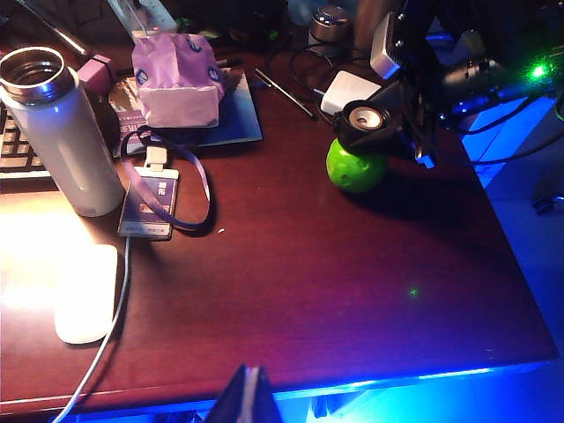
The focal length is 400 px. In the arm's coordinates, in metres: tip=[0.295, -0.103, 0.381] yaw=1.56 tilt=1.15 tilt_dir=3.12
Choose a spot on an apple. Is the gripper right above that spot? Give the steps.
Apple: pixel (356, 167)
Going straight down, the gripper lands: below the image
Offset right in the image ≈ 0.100 m
Offset up in the image ≈ 0.320 m
Image right, in the arm's axes = (cos(yaw), sin(yaw)) = (cos(1.56), sin(1.56)) = (0.011, 1.000)
Image up, in the arm's axes = (-sin(yaw), cos(yaw)) = (-1.000, 0.011)
Move = offset right × image right + offset up × image up = 0.100 × (0.011, 1.000) + 0.320 × (-1.000, 0.011) = (-0.319, 0.104) m
Goal = tip + move = (0.295, -0.103) + (-0.319, 0.104) = (-0.024, 0.001) m
Distance to move = √((-0.319)² + 0.104²) = 0.336 m
Lined up (within 0.02 m)? 0.336 ≥ 0.02, so no
